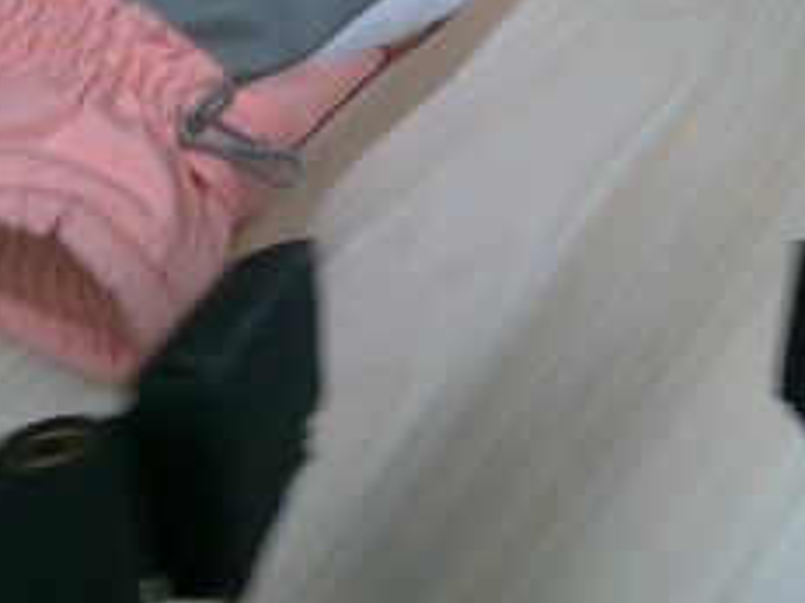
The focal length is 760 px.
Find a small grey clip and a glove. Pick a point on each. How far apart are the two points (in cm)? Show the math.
Small grey clip: at (270, 162), depth ≈ 16.7 cm
Glove: at (43, 148), depth ≈ 13.8 cm
Offset in the image plane ≈ 3.3 cm
Depth offset = 16.7 − 13.8 = 2.9 cm
Straight-line distance = √(offset in the image plane² + depth offset²) = √(3.3² + 2.9²) = 4.4 cm
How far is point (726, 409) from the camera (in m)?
0.176
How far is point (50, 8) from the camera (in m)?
0.159
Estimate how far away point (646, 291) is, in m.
0.186
